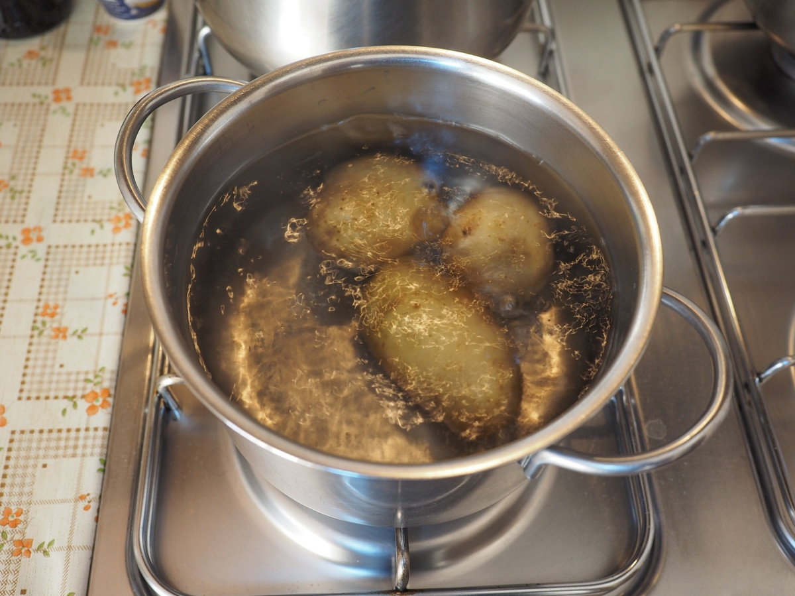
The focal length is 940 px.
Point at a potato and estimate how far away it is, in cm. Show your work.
Location: (442, 348)
Opposite edges: (378, 273), (505, 424)
Size in pixels = √((505 − 378)² + (424 − 273)²) = 197 px
Physical size ≈ 8.6 cm
Distance from the camera = focal length × physical size ÷ size in pixels = 940 × 8.6 ÷ 197 = 41.0 cm
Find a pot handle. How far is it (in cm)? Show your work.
Location: (673, 445)
Opposite edges: (529, 477), (726, 349)
Size in pixels = √((726 − 529)² + (477 − 349)²) = 235 px
Physical size ≈ 8.6 cm
Distance from the camera = focal length × physical size ÷ size in pixels = 940 × 8.6 ÷ 235 = 34.4 cm
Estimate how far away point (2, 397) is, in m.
0.462
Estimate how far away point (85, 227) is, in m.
0.517
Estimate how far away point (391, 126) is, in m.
0.465
